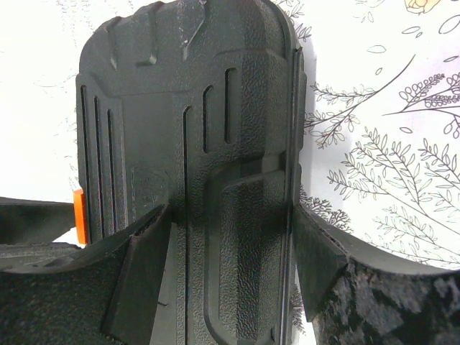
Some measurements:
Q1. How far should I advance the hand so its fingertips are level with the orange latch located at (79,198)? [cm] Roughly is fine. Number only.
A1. 3

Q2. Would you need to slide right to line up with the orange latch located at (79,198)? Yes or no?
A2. No

